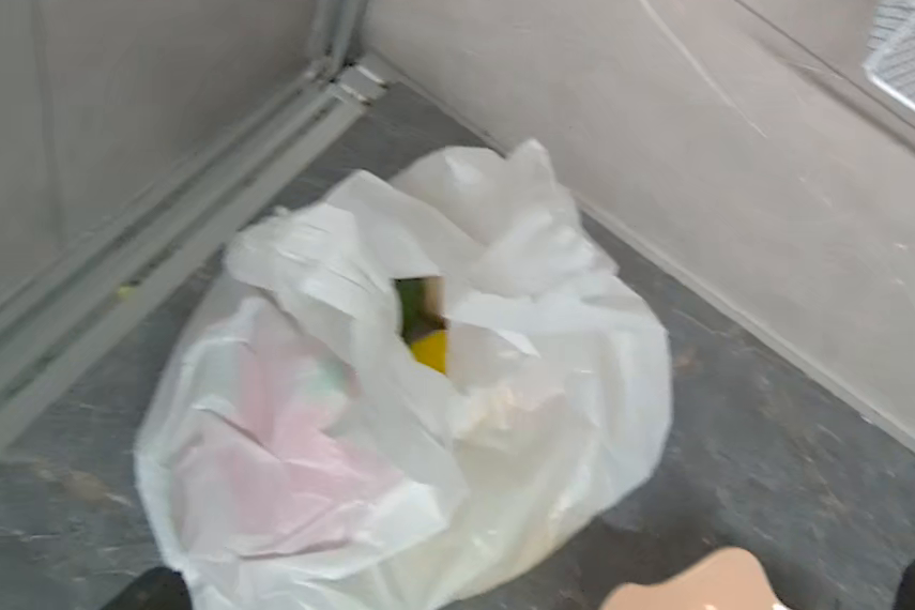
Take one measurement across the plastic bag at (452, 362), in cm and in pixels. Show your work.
Actual size ≈ 27.8 cm
Opposite edges: (149, 528), (617, 273)
Size in the image = √((617 - 149)² + (528 - 273)²) = 533 px
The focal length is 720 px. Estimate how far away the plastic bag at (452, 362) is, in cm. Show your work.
Depth = focal length · actual size / size in the image = 720 · 27.8 / 533 = 37.6 cm
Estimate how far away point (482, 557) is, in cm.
38.6
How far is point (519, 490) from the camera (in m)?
0.406
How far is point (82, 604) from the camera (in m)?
0.362
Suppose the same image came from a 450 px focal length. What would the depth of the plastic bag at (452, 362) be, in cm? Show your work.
Depth = focal length · actual size / size in the image = 450 · 27.8 / 533 = 23.5 cm
